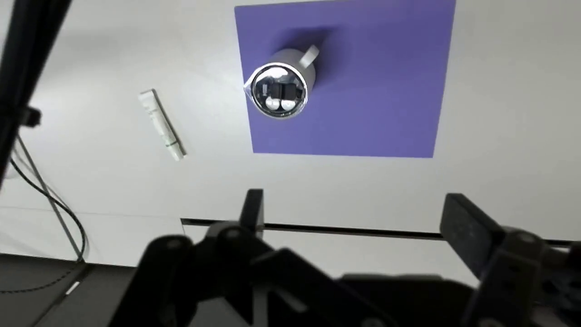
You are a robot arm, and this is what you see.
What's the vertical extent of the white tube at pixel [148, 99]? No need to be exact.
~16 millimeters

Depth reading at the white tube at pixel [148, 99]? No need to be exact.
~626 millimeters

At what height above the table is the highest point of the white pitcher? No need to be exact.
~104 millimeters

